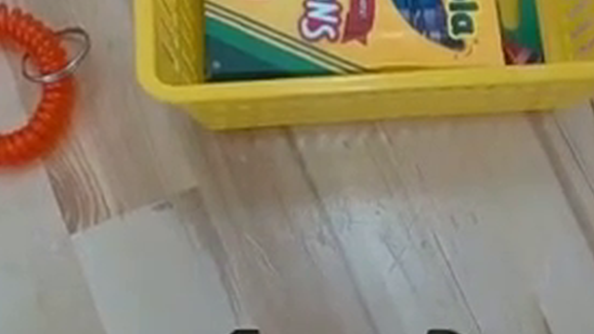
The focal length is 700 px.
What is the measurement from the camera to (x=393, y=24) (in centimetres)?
23.5

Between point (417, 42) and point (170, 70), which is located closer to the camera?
point (170, 70)

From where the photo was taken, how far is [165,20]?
0.197 m

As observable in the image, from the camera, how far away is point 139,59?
0.579 ft

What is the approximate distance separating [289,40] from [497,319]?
0.368 feet

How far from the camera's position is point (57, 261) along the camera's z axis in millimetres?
217

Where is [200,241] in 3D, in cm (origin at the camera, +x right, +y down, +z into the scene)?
(-3.1, 2.4, 22.3)

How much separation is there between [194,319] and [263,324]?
22mm

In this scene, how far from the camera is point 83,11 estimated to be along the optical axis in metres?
0.243

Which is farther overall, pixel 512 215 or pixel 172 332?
pixel 512 215

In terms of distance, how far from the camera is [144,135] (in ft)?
0.761

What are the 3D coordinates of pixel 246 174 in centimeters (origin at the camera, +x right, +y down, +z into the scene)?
(-1.7, 0.3, 23.1)

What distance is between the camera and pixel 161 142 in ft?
0.760

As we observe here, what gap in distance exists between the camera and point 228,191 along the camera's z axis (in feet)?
0.751

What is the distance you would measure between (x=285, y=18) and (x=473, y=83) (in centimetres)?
7.3

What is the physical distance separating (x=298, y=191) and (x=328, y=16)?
5.8 cm
